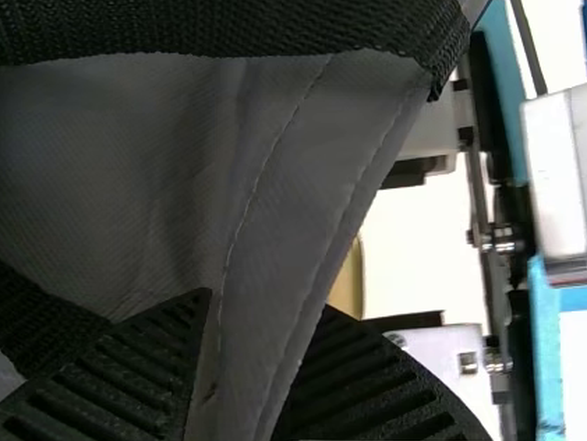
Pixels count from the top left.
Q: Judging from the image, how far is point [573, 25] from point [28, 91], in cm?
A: They're about 58.7 centimeters apart.
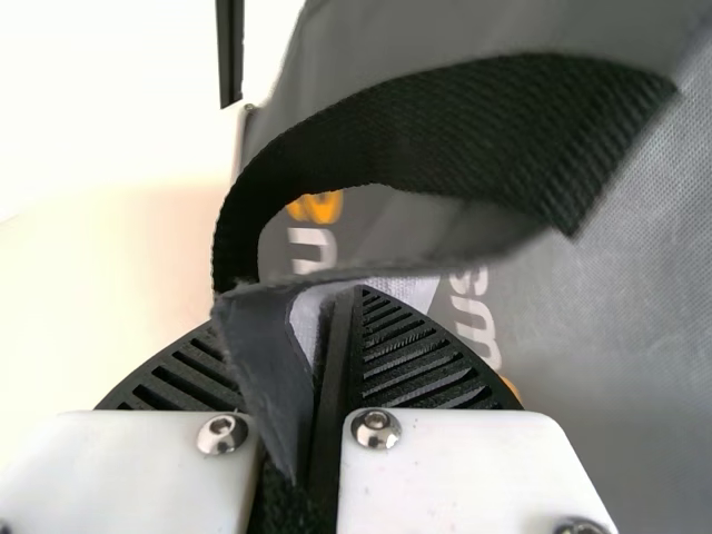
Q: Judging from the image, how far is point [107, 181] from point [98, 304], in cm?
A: They're about 15.5 centimeters apart.
